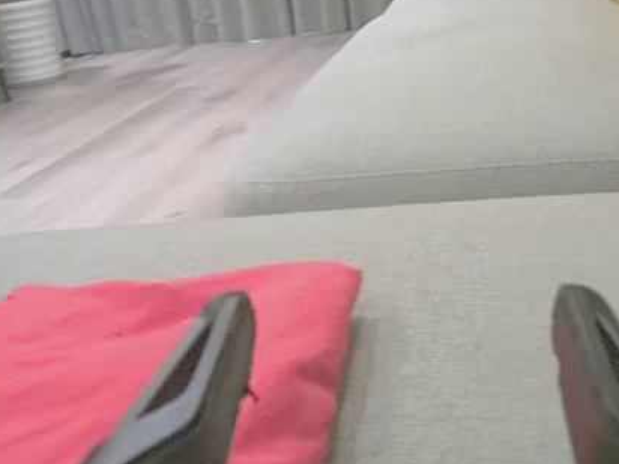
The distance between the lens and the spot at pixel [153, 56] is 3.911 m.
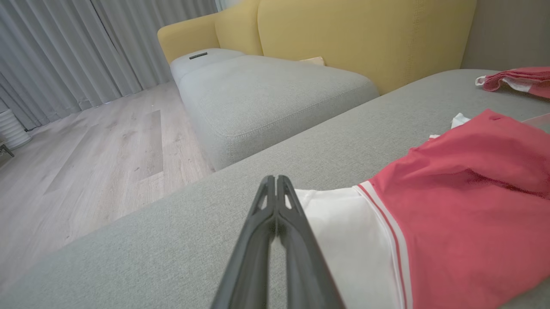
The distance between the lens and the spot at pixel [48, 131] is 2.353 m.
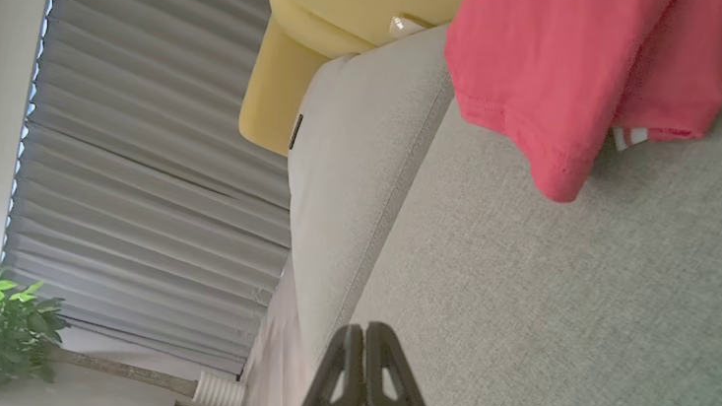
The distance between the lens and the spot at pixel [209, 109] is 3.715 m.
